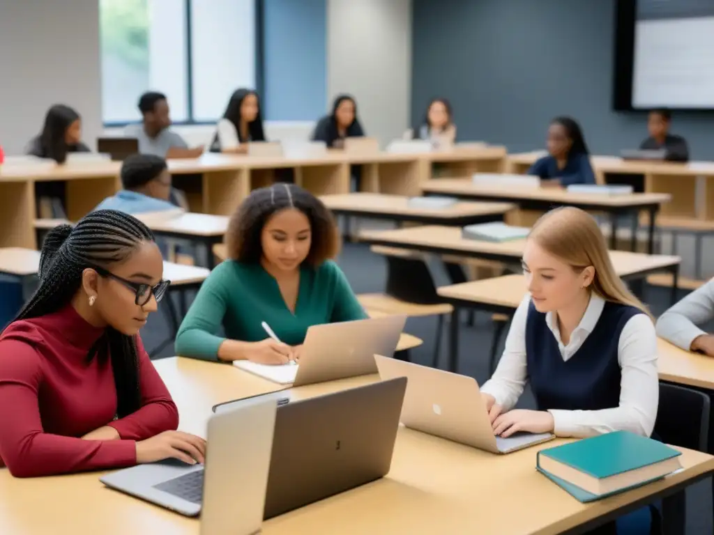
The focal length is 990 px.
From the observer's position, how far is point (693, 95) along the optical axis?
9.96 m

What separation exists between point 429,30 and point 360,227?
11.9 feet

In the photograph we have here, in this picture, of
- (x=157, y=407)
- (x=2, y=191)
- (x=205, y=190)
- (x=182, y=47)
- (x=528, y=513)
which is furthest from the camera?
(x=182, y=47)

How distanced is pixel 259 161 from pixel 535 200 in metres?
2.00

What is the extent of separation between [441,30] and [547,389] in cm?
1018

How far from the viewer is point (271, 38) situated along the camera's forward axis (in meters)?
11.1

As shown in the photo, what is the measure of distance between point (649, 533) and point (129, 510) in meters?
1.05

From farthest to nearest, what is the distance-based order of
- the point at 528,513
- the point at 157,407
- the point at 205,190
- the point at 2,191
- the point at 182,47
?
the point at 182,47 → the point at 205,190 → the point at 2,191 → the point at 157,407 → the point at 528,513

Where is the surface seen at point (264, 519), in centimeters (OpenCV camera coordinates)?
(-14, 39, 154)

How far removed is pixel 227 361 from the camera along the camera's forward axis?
2598 mm

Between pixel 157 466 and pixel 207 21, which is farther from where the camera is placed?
pixel 207 21

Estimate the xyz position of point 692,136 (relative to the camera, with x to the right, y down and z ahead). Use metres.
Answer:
(3.35, -1.31, 9.89)

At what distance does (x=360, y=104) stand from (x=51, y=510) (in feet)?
33.5

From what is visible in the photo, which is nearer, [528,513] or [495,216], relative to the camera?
[528,513]

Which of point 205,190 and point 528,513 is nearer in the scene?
point 528,513

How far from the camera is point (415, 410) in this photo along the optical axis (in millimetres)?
1972

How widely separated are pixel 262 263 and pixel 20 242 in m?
3.36

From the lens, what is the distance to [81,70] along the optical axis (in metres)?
8.35

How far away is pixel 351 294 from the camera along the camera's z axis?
296cm

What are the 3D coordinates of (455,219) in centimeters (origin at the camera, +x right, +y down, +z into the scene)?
(57, -28, 572)

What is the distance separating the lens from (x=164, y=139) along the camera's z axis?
310 inches

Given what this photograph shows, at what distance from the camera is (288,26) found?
11016mm

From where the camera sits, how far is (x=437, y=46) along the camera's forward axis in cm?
1196
